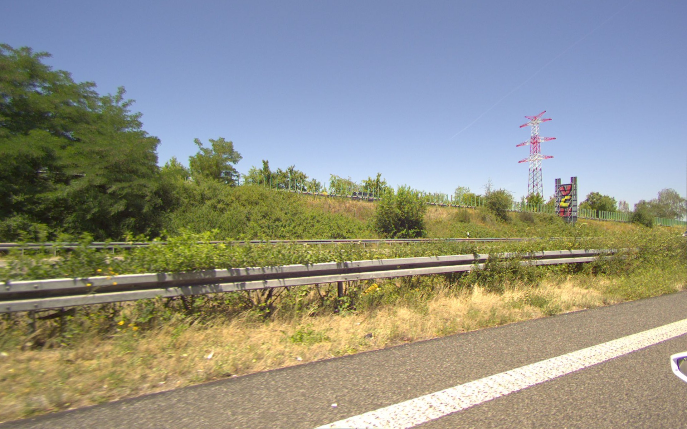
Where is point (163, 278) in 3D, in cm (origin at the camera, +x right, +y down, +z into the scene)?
(-222, 72, 429)

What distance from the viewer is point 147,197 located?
25261 millimetres

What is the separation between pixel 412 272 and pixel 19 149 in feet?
75.1

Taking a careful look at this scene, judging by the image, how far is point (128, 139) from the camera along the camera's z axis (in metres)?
25.0

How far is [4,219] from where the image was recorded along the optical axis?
19.6 m

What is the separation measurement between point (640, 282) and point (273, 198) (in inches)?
1129

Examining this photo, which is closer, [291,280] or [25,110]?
[291,280]

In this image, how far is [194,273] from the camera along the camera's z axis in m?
4.49

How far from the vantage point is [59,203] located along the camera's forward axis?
68.0 ft

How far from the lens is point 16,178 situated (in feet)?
64.1

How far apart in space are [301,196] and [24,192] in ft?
71.9

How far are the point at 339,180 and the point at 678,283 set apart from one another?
41023 mm

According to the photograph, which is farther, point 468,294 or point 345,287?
point 468,294

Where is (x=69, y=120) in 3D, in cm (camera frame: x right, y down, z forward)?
(-1831, -618, 2336)

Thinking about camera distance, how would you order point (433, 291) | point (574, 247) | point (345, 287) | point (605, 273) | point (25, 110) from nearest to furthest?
point (345, 287), point (433, 291), point (574, 247), point (605, 273), point (25, 110)

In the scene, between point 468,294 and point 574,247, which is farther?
point 574,247

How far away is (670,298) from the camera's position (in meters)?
6.92

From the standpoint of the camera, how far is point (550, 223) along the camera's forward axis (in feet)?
156

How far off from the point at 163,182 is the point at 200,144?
7.96m

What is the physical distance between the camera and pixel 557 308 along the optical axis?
6.04 meters

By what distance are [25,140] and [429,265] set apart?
23.5 metres

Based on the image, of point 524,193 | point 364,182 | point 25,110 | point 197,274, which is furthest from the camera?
point 524,193

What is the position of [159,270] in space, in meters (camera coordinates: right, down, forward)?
(-2.39, 0.65, 4.52)
